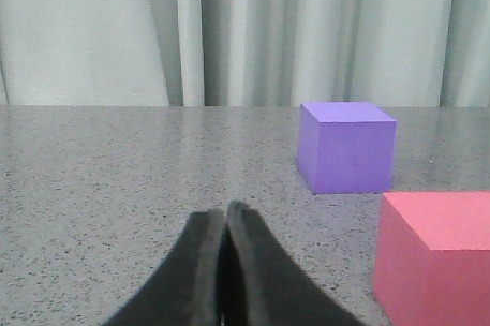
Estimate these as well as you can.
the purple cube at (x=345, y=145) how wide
It's about 8.0 centimeters across.
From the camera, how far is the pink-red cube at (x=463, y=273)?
Somewhere near 22.6 centimeters.
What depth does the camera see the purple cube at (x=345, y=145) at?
That's 40.6 centimeters.
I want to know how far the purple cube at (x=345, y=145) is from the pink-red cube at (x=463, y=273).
Roughly 18.6 centimeters.
